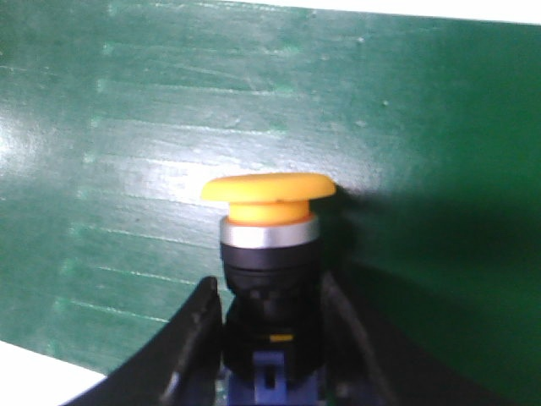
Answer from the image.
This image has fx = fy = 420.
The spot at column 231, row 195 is 2 inches above the tabletop.
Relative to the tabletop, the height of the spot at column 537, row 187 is 0 inches.
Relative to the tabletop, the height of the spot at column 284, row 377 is 2 inches.
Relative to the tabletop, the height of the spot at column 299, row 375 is 2 inches.
